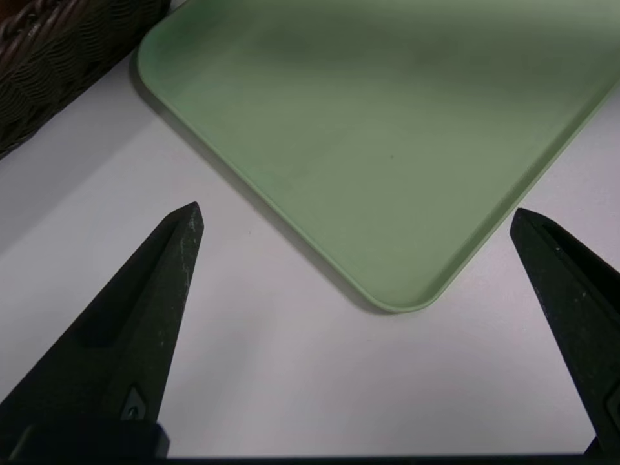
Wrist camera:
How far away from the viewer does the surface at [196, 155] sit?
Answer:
29.0cm
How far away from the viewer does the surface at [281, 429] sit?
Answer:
25.6cm
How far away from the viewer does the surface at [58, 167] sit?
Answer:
28.2cm
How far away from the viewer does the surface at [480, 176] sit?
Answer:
29.6cm
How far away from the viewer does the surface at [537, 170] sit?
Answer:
29.8cm
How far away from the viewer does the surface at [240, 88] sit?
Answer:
29.9cm
